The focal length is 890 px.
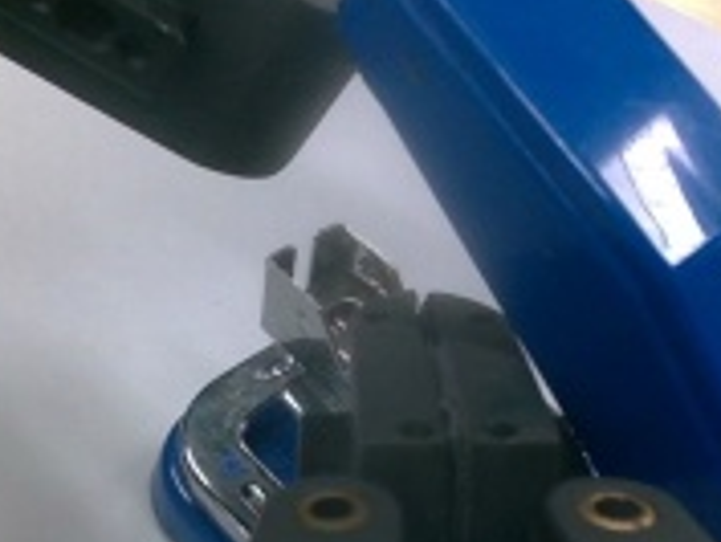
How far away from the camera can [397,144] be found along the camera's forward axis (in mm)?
221

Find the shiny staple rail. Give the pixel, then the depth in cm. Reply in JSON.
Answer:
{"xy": [299, 299], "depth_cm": 12.0}

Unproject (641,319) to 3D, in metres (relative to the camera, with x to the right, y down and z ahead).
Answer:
(0.025, 0.004, 0.078)

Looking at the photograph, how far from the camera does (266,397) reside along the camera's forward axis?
0.14 m

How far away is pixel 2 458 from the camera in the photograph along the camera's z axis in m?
0.14

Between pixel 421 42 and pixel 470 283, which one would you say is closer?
pixel 421 42

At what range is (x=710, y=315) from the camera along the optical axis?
78 millimetres

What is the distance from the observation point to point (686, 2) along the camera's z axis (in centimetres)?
35.0

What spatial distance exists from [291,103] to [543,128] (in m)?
0.03

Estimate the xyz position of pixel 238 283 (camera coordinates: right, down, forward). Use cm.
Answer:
(-2.5, 0.3, 17.9)

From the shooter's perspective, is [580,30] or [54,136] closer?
[580,30]

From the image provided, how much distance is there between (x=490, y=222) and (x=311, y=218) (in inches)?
4.57

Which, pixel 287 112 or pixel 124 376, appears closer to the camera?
pixel 287 112

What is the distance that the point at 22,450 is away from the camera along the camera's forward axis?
0.475 feet

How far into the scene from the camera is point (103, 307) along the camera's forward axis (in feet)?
0.56

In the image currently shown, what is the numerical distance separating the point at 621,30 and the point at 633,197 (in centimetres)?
1.9

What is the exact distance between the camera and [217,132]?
0.316 feet

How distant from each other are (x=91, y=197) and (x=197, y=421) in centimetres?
8.2
